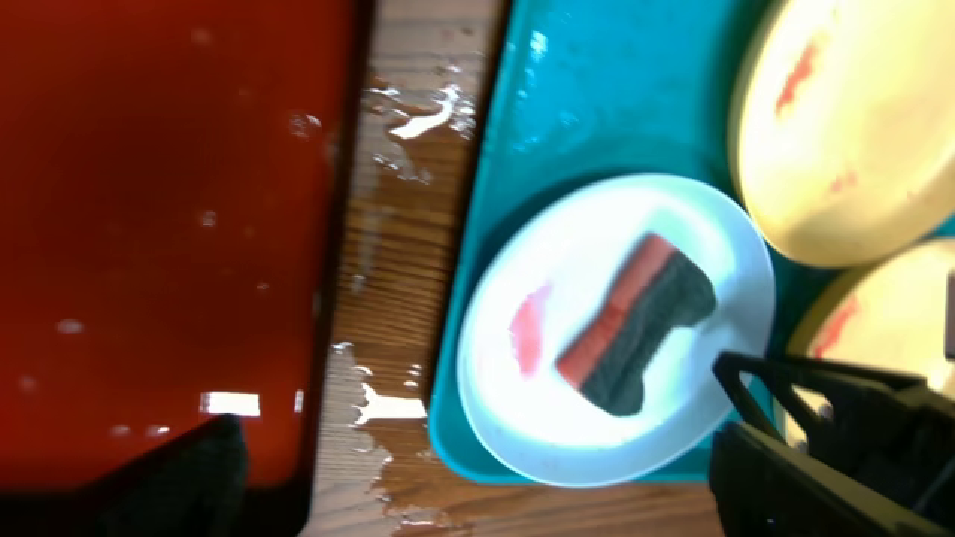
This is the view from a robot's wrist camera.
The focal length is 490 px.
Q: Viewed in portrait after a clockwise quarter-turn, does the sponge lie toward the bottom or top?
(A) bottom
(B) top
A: (A) bottom
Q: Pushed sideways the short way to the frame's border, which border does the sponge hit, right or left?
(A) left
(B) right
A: (B) right
